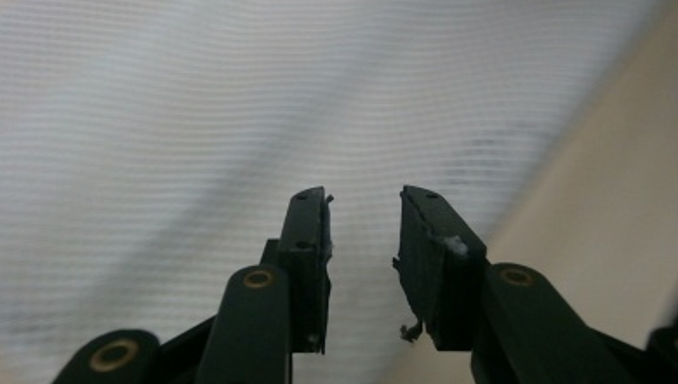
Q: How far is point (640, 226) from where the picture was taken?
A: 5.9 inches.
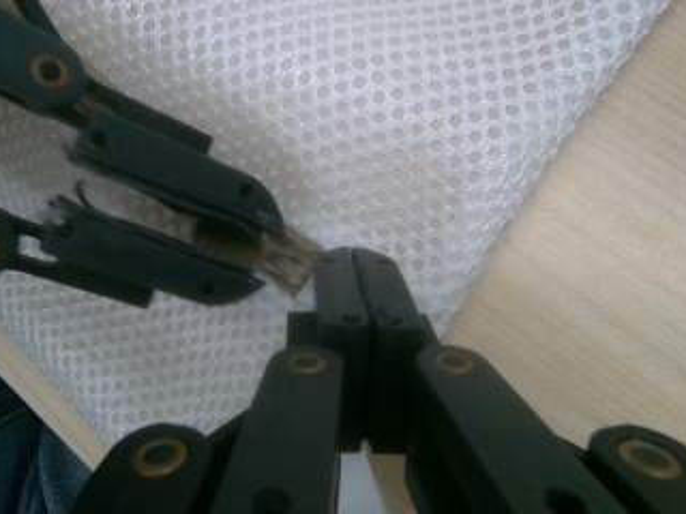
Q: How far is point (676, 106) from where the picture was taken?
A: 4.1 inches.
